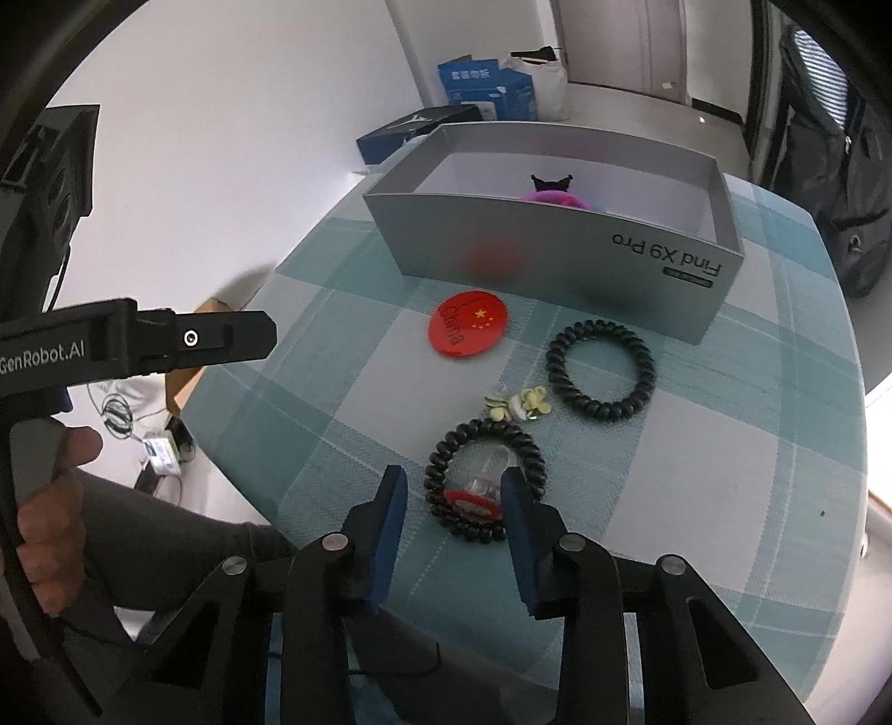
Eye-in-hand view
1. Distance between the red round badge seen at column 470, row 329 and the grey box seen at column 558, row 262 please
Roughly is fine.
2 inches.
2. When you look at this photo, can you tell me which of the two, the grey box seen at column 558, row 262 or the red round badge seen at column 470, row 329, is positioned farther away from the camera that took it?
The red round badge.
